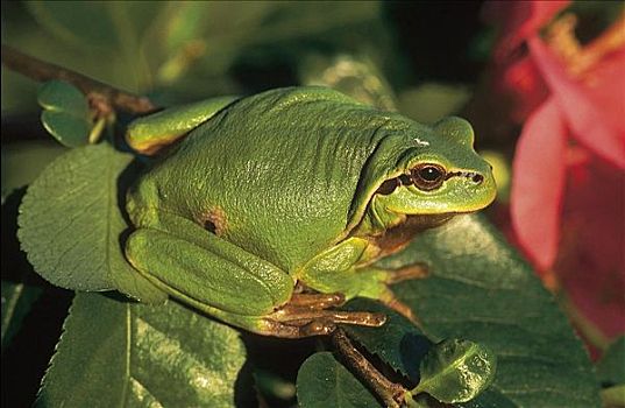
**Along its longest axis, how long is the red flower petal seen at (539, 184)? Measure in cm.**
about 2.2 centimetres

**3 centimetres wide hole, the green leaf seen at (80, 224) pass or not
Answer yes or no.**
yes

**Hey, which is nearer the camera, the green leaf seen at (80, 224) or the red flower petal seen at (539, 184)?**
the green leaf

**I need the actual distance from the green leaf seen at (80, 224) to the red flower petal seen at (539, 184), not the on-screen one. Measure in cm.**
about 6.5 centimetres

